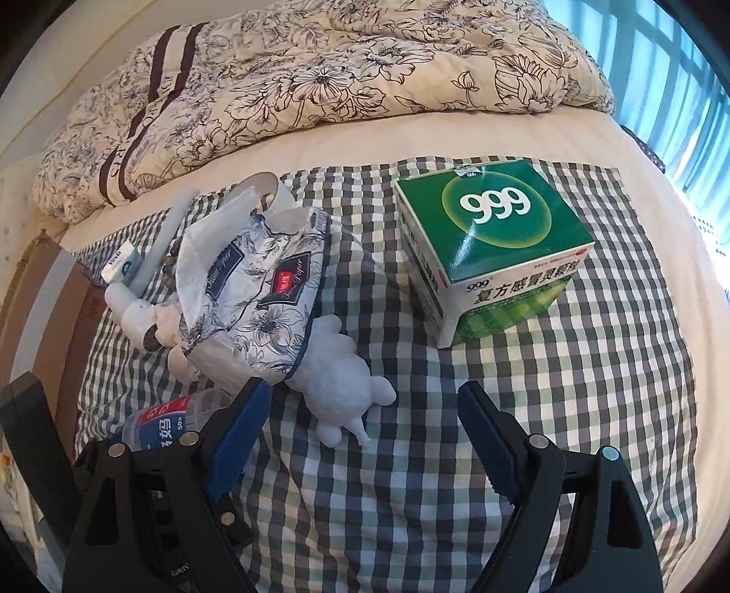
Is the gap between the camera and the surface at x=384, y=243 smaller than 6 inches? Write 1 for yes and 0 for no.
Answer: 0
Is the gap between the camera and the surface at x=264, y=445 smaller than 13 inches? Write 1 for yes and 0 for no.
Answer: 1
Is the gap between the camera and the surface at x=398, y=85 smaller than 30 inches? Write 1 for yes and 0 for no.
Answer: 1
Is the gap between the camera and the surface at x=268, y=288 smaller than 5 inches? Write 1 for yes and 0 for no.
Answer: 0
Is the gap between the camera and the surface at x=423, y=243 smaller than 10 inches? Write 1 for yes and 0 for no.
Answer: 1
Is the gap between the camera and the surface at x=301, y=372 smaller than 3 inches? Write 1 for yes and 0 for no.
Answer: 0
